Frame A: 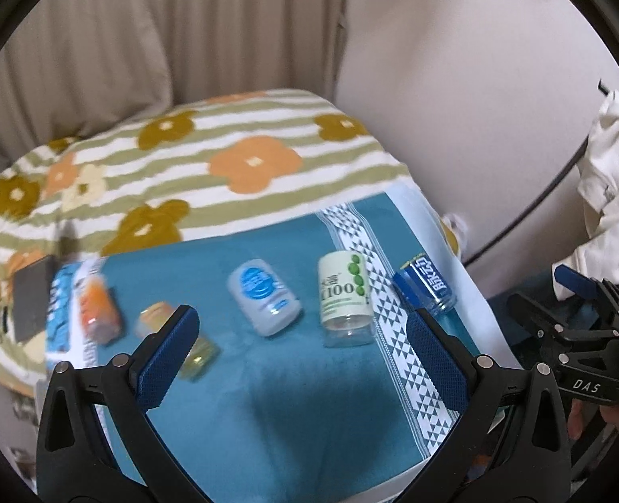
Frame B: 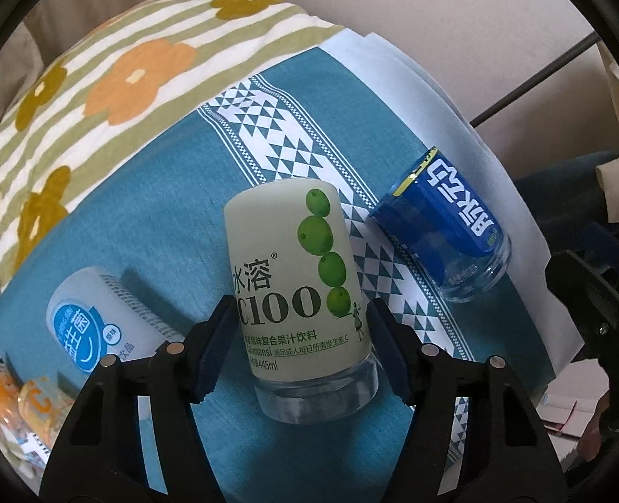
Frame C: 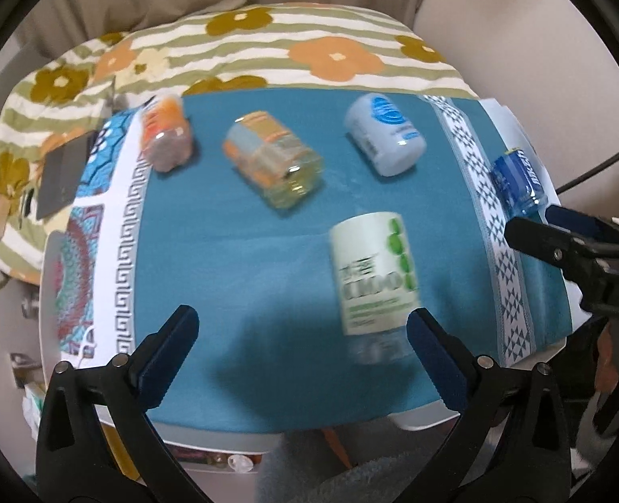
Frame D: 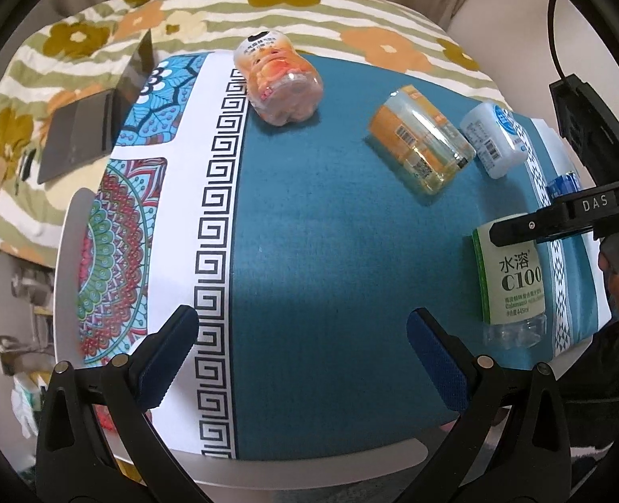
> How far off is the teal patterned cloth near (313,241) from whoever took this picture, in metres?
0.177 m.
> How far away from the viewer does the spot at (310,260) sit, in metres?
0.173 m.
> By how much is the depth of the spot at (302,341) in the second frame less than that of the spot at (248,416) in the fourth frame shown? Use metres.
0.049 m.
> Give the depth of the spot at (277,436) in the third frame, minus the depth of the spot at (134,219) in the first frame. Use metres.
-0.403 m.
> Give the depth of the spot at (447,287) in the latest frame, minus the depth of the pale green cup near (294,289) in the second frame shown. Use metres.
0.090 m.
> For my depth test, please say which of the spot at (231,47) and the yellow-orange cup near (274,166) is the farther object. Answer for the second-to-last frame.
The spot at (231,47).
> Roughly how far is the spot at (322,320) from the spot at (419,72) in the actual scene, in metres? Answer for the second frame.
0.212 m.
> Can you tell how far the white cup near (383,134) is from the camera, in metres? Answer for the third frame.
0.207 m.
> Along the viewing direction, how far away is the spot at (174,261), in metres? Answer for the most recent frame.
0.158 m.
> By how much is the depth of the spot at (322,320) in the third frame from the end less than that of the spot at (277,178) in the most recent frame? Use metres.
0.089 m.
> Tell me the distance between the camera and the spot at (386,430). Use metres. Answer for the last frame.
0.150 m.
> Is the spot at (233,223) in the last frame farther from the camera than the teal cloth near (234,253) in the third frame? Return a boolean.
False
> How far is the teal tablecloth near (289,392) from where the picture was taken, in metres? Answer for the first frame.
0.258 m.
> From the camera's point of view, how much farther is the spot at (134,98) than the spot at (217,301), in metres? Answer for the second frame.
0.192 m.
